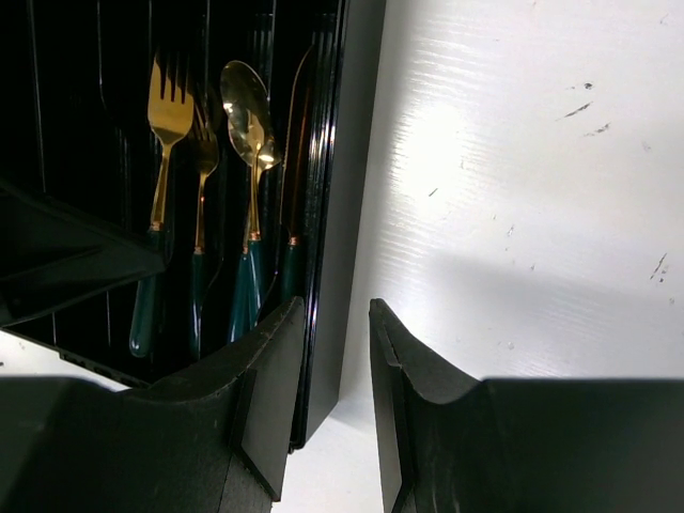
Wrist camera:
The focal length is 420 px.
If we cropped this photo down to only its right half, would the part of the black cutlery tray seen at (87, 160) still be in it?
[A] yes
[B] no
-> B
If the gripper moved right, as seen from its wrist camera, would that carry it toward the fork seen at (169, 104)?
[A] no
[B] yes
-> A
